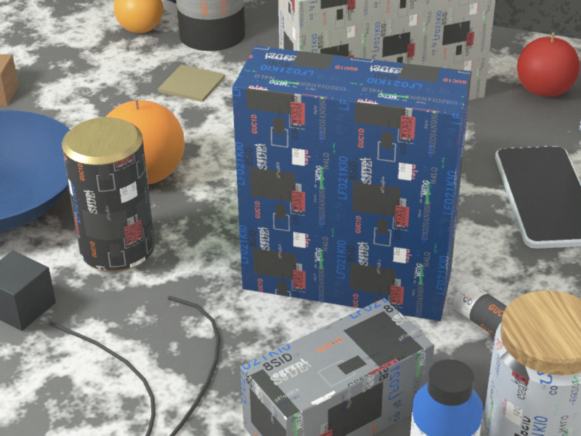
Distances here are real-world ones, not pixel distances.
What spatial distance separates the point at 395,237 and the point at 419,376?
0.116 m

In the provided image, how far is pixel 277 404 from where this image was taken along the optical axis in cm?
76.6

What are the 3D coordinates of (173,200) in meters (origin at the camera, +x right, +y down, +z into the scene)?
(-0.110, -0.016, 1.053)

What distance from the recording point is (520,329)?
2.496ft

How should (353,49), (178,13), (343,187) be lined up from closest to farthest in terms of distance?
(343,187)
(353,49)
(178,13)

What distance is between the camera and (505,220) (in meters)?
1.024

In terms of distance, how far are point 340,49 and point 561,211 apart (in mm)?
260

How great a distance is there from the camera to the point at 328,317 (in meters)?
0.927

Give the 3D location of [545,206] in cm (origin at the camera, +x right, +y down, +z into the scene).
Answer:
(23.3, -1.1, 102.6)

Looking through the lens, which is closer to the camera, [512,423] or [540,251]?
[512,423]

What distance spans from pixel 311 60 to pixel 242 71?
0.176ft

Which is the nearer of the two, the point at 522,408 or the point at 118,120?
the point at 522,408

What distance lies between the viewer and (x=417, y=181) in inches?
33.07

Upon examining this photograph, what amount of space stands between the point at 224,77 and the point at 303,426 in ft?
1.788

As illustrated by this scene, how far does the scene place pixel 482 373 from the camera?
2.873 feet

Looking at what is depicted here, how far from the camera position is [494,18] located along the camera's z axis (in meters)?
1.517

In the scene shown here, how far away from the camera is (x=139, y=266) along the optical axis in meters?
0.980
